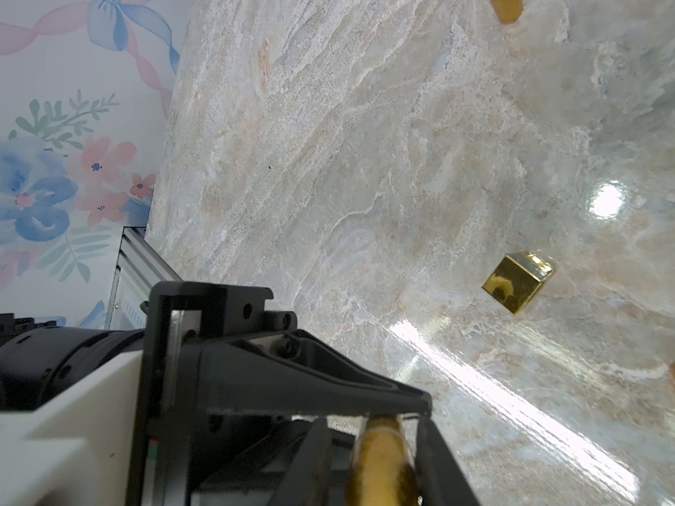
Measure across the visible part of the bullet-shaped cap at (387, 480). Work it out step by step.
Real size ≈ 1.4 cm
Edge pixels: (349, 480), (415, 480)
Apparent size = 415 − 349 = 66 px
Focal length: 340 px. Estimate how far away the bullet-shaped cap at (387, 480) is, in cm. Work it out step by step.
Depth = focal length × real size ÷ apparent size = 340 × 1.4 ÷ 66 = 7.2 cm
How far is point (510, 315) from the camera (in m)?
0.25
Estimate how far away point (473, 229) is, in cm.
26.8
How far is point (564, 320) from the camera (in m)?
0.23
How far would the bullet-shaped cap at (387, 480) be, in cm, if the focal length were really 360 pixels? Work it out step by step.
Depth = focal length × real size ÷ apparent size = 360 × 1.4 ÷ 66 = 7.6 cm
